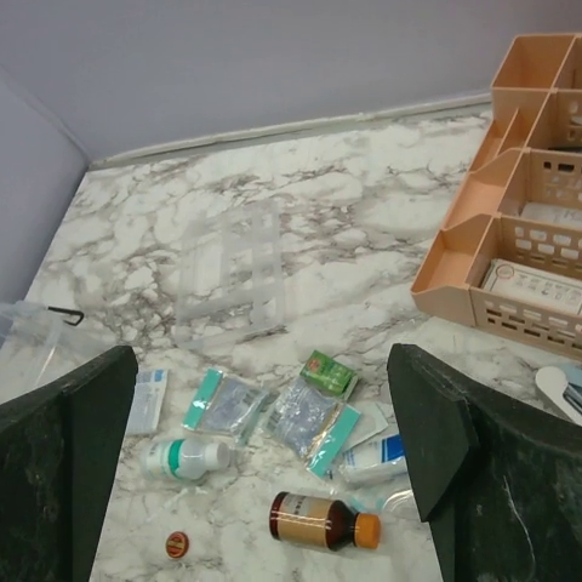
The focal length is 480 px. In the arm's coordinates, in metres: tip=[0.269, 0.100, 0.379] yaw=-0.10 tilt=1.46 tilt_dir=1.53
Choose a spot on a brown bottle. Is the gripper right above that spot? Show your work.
Brown bottle: at (318, 521)
Spot straight below the gripper: (442, 507)
Offset right in the image ≈ -0.105 m
Offset up in the image ≈ -0.009 m
Image right, in the arm's axes = (cos(yaw), sin(yaw)) = (cos(-0.10), sin(-0.10)) = (0.995, -0.100)
Image up, in the arm's axes = (-sin(yaw), cos(yaw)) = (0.100, 0.995)
Move = offset right × image right + offset up × image up = -0.105 × (0.995, -0.100) + (-0.009) × (0.100, 0.995) = (-0.105, 0.002) m
Target = tip + move = (0.269, 0.100) + (-0.105, 0.002) = (0.164, 0.102) m
Distance to move = √((-0.105)² + 0.002²) = 0.105 m
Lined up (within 0.02 m)? 0.105 ≥ 0.02, so no
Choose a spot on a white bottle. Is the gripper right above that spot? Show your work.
White bottle: at (186, 460)
Spot straight below the gripper: (442, 507)
Offset right in the image ≈ -0.255 m
Offset up in the image ≈ 0.061 m
Image right, in the arm's axes = (cos(yaw), sin(yaw)) = (cos(-0.10), sin(-0.10)) = (0.995, -0.100)
Image up, in the arm's axes = (-sin(yaw), cos(yaw)) = (0.100, 0.995)
Move = offset right × image right + offset up × image up = -0.255 × (0.995, -0.100) + 0.061 × (0.100, 0.995) = (-0.248, 0.086) m
Target = tip + move = (0.269, 0.100) + (-0.248, 0.086) = (0.021, 0.186) m
Distance to move = √((-0.248)² + 0.086²) = 0.262 m
Lined up (within 0.02 m)? 0.262 ≥ 0.02, so no
